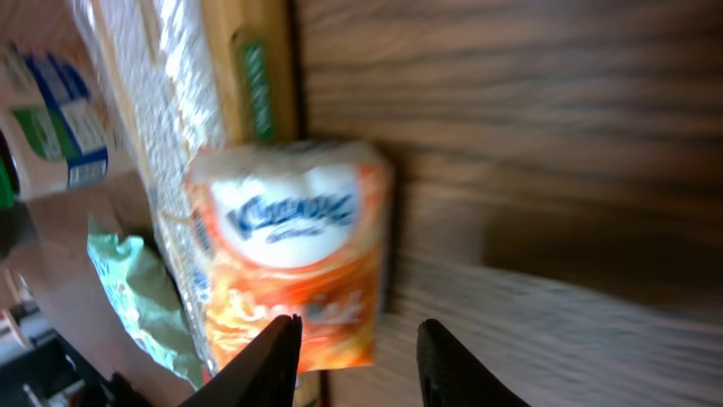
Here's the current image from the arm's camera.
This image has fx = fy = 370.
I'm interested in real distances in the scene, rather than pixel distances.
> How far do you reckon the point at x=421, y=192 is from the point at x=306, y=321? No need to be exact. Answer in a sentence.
As the crow flies, the point at x=421, y=192 to the point at x=306, y=321 is 5 cm.
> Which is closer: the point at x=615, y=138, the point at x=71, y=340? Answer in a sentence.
Out of the point at x=615, y=138 and the point at x=71, y=340, closest to the camera is the point at x=615, y=138.
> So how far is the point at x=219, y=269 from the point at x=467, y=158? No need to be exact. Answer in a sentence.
The real-world distance between the point at x=219, y=269 and the point at x=467, y=158 is approximately 8 cm.
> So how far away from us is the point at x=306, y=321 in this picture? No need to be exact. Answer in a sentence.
From where the picture was taken, the point at x=306, y=321 is about 11 cm away.
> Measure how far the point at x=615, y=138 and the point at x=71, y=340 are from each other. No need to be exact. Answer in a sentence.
Taking depth into account, the point at x=615, y=138 and the point at x=71, y=340 are 79 cm apart.
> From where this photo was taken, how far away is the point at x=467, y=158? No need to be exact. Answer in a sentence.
The estimated depth of the point at x=467, y=158 from the camera is 10 cm.
